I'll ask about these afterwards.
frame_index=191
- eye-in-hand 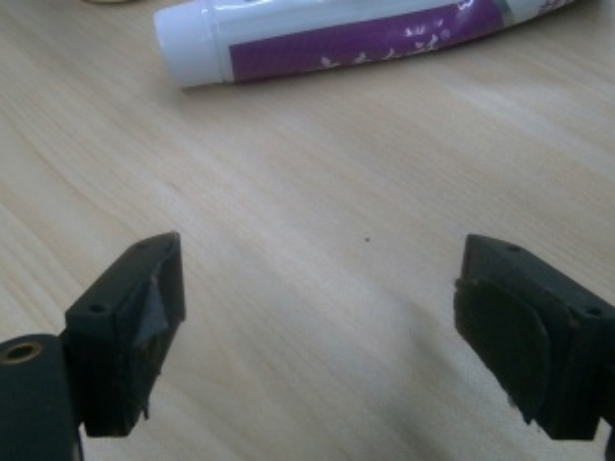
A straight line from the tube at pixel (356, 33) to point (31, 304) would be 142 mm long.
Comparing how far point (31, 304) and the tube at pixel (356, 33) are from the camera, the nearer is point (31, 304).
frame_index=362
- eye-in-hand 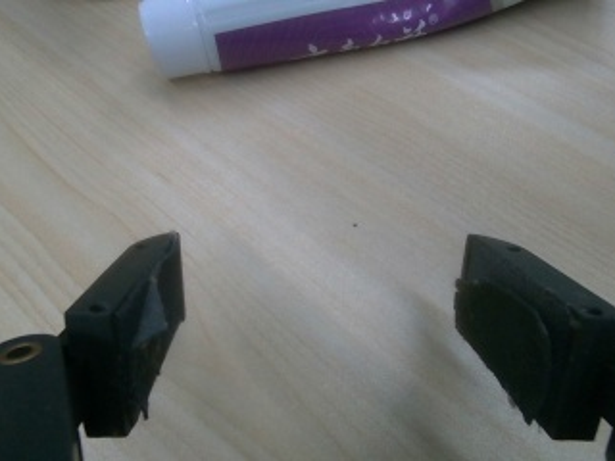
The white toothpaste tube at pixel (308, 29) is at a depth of 149 mm.
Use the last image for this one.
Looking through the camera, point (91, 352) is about 62 mm away.
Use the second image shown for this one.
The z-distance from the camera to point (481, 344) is 87 mm.
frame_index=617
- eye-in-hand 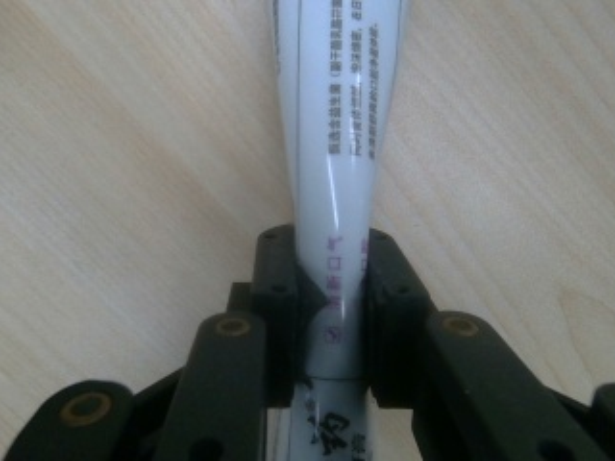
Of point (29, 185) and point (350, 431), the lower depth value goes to point (350, 431).
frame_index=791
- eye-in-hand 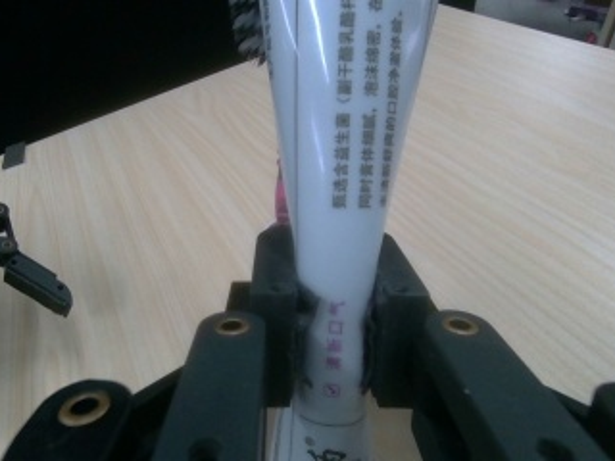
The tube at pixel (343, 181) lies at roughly 69 mm from the camera.
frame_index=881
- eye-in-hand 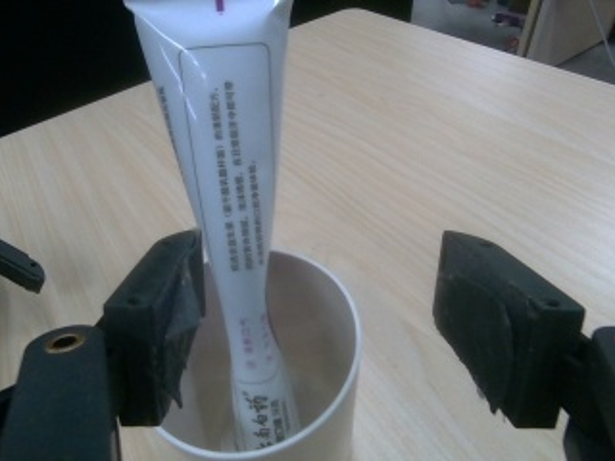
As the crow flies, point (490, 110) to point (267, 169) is 341 mm.
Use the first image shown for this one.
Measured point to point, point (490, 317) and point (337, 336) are 48 mm apart.
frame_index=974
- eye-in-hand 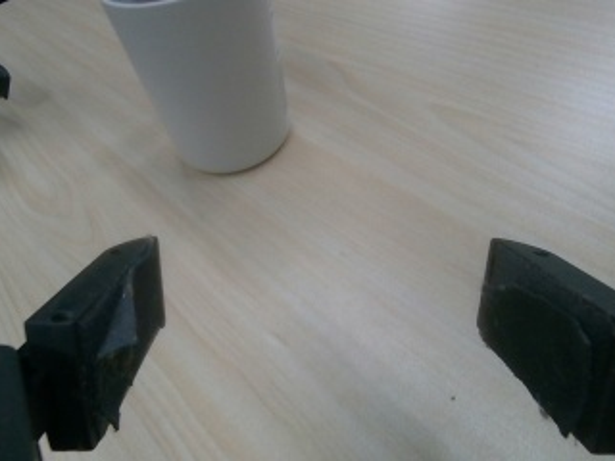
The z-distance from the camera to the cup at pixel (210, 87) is 188 mm.
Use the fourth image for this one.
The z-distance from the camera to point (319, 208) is 72 mm.
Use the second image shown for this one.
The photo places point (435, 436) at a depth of 108 mm.
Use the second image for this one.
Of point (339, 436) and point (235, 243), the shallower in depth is point (339, 436).
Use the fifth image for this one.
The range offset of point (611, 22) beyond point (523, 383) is 1809 mm.
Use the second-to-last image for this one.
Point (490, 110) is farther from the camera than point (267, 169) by 274 mm.
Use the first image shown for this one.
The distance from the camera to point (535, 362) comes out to 72 mm.
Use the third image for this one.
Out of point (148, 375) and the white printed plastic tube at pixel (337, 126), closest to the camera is the white printed plastic tube at pixel (337, 126).
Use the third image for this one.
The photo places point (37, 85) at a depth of 125 mm.
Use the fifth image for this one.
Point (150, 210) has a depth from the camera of 332 mm.
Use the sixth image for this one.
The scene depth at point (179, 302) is 187 mm.
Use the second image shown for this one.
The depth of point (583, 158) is 143 mm.
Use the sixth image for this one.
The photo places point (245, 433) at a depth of 150 mm.
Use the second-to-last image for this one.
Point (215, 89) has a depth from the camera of 109 mm.
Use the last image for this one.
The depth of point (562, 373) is 76 mm.
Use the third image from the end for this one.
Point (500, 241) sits 259 mm from the camera.
